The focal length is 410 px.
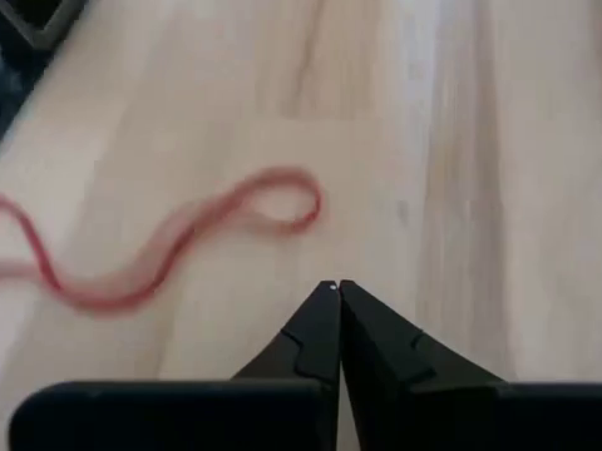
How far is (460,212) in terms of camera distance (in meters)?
0.12

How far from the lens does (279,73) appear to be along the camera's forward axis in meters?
0.16

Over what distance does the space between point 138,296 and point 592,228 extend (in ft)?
0.45

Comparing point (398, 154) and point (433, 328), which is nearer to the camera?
point (433, 328)

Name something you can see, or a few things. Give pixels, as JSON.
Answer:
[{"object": "red rubber band", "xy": [156, 281]}]

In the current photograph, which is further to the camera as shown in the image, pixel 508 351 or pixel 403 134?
pixel 403 134

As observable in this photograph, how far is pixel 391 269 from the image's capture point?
0.12m

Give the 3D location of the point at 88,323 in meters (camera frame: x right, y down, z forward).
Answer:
(-0.063, 0.029, 0.118)

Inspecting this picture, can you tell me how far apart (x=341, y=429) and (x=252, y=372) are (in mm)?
52

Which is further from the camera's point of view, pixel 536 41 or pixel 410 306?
pixel 536 41

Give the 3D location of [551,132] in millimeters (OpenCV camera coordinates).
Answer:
(84, -31, 136)

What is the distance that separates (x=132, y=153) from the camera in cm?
14.7

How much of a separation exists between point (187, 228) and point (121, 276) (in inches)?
0.98

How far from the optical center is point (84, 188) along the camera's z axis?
141 mm

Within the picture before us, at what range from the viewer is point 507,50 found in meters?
0.15

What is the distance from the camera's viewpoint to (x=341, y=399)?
0.10 m

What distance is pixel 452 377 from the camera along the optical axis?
58 millimetres

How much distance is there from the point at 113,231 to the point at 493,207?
0.12 metres
